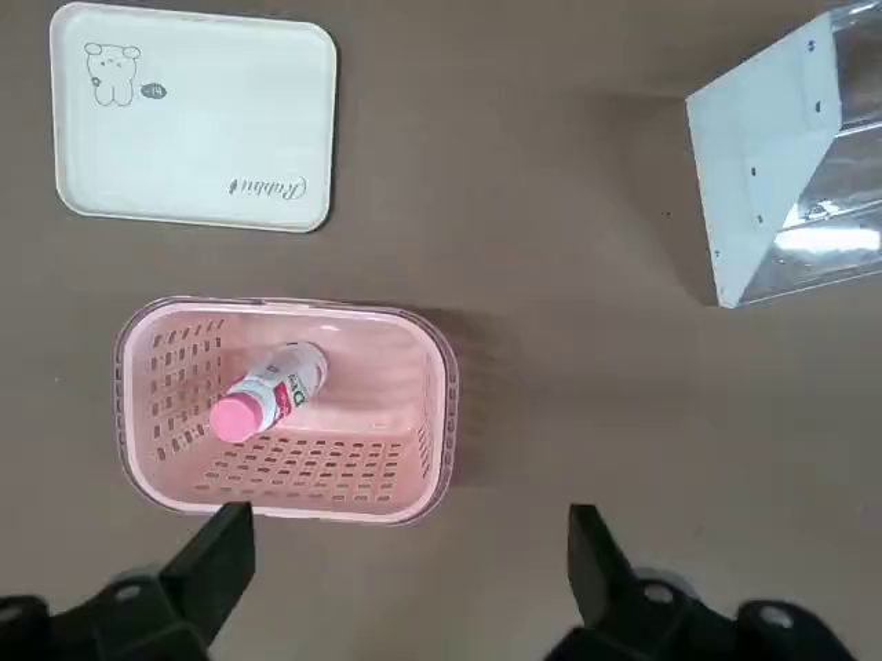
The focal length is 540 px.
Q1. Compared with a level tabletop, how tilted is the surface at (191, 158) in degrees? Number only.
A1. 0

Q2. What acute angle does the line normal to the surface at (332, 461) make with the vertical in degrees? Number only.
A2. 85

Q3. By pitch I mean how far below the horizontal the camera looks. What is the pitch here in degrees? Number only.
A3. 82

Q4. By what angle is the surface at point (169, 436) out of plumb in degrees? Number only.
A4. 5

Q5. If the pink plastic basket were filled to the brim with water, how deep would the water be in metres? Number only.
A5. 0.172

